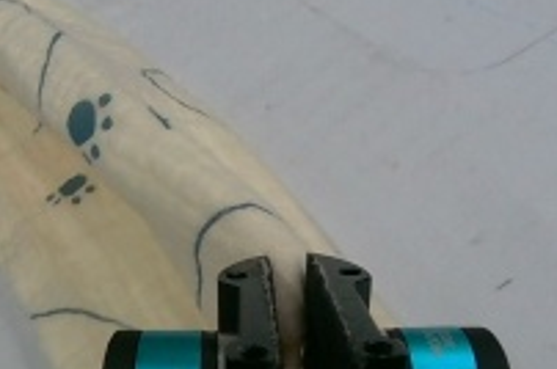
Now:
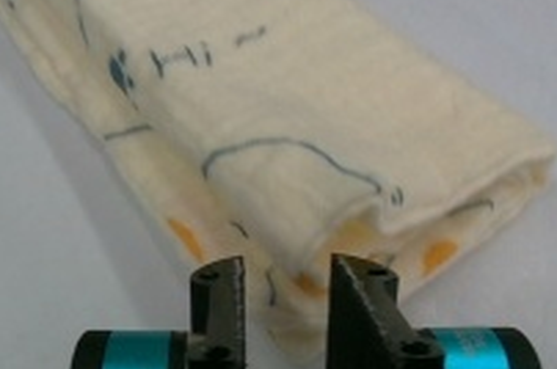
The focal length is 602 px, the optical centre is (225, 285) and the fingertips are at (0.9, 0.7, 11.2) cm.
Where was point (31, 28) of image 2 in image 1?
out of view
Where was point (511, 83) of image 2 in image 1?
[394, 267]
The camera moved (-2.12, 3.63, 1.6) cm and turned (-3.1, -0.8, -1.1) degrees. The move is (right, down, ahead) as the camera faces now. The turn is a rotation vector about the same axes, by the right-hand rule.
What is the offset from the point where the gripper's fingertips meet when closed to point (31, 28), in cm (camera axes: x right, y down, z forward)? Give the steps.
Match in image 1: out of view, so can't triangulate
Depth by eye ≈ 19.6 cm
Right of the camera = (x − centre x) × depth ÷ focal length = (31 − 225) × 19.6 ÷ 602 = -6.3 cm
Down from the camera = (y − centre y) × depth ÷ focal length = (28 − 285) × 19.6 ÷ 602 = -8.4 cm
From the fingertips = (right, down, depth) − fingertips = (-6.3, -8.4, 19.6) − (0.9, 0.7, 11.2) = (-7.2, -9.1, 8.4) cm
Would the fingertips close on that exact spot? no
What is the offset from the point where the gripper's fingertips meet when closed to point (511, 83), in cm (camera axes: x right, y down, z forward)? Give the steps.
Match in image 1: (394, 267)
Lens distortion: small
Without the rotation = (394, 267) rotated by (3.1, 0.8, 1.1) degrees = (404, 238)
Parallax in y = 238 − 83 = 155 px
Pixels from centre = 238 − 285 = -47 px
Depth = (focal length × move down − pixels from centre × move ahead) ÷ parallax = (602 × 3.63 − (-47) × 1.6) ÷ 155 = (2185.26 − (-75.2)) ÷ 155 = 2260.46 ÷ 155 = 14.6 cm
Right of the camera = (x − centre x) × depth ÷ focal length = (511 − 225) × 14.6 ÷ 602 = 6.9 cm
Down from the camera = (y − centre y) × depth ÷ focal length = (83 − 285) × 14.6 ÷ 602 = -4.9 cm
From the fingertips = (right, down, depth) − fingertips = (6.9, -4.9, 14.6) − (0.9, 0.7, 11.2) = (6.0, -5.6, 3.4) cm
Would the fingertips close on that exact spot? no
